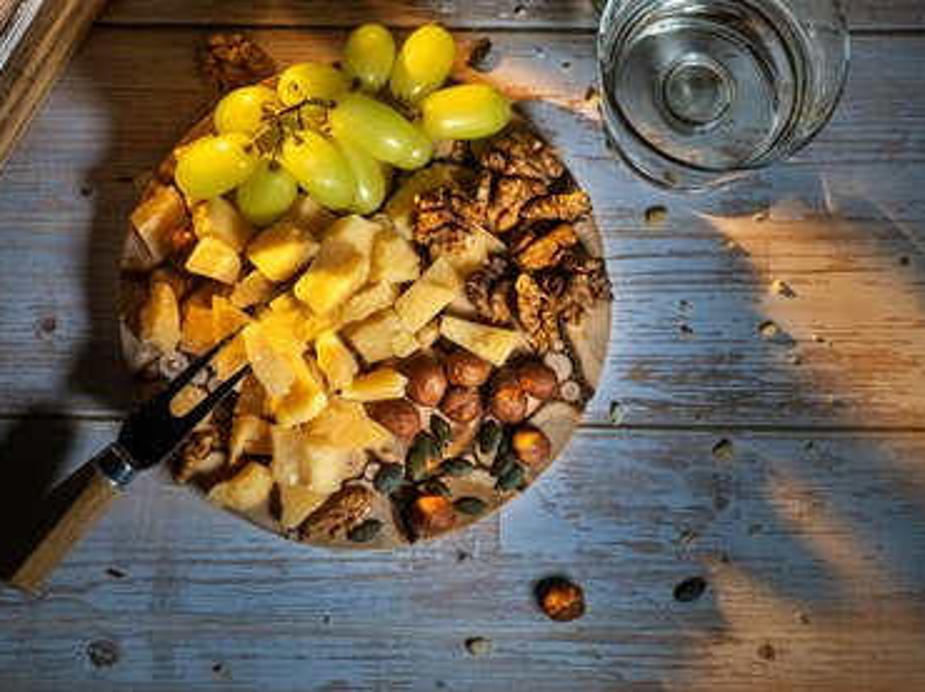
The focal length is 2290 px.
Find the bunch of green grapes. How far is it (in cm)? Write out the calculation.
Position in the image: (338, 126)
Opposite edges: (176, 183), (488, 86)
Apparent size = sqrt((488 - 176)^2 + (183 - 86)^2) = 327 px
True size ≈ 10.8 cm
Distance from the camera = focal length * true size / apparent size = 2290 * 10.8 / 327 = 75.6 cm
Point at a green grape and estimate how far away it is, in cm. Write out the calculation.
Position in the image: (378, 131)
Opposite edges: (333, 106), (428, 158)
Apparent size = sqrt((428 - 333)^2 + (158 - 106)^2) = 108 px
True size ≈ 3.6 cm
Distance from the camera = focal length * true size / apparent size = 2290 * 3.6 / 108 = 76.3 cm
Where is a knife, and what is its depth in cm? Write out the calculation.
Position in the image: (118, 468)
Opposite edges: (11, 580), (233, 333)
Apparent size = sqrt((233 - 11)^2 + (580 - 333)^2) = 332 px
True size ≈ 11.1 cm
Distance from the camera = focal length * true size / apparent size = 2290 * 11.1 / 332 = 76.6 cm
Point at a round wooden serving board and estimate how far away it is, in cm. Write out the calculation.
Position in the image: (461, 440)
Opposite edges: (126, 341), (581, 415)
Apparent size = sqrt((581 - 126)^2 + (415 - 341)^2) = 461 px
True size ≈ 15.6 cm
Distance from the camera = focal length * true size / apparent size = 2290 * 15.6 / 461 = 77.5 cm
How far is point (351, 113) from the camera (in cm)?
74.6
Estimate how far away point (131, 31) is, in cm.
81.1
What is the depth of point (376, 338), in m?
0.76
